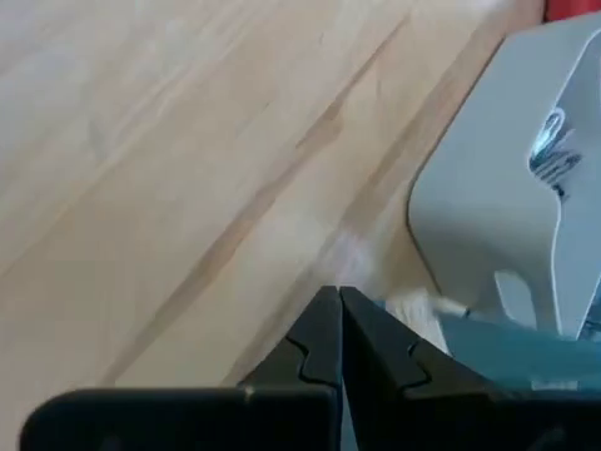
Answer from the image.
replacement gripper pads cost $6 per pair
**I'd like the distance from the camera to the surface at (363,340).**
about 77 millimetres

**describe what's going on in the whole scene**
a wrist camera looks down at a pale wooden surface with darker streaks in the grain, and the black gripper jaws show at the bottom. on the right there's a grey holder with some shiny metallic bits inside, and something teal sits below it. a bit of red peeks in at the top right corner.

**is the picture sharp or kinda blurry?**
fairly blurry and soft

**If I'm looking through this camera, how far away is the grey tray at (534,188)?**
about 193 millimetres

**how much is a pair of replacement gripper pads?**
a pair costs $6.

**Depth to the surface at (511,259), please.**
about 204 millimetres

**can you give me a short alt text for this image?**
a dark gripper over a light wooden surface, with a grey container at the right edge.

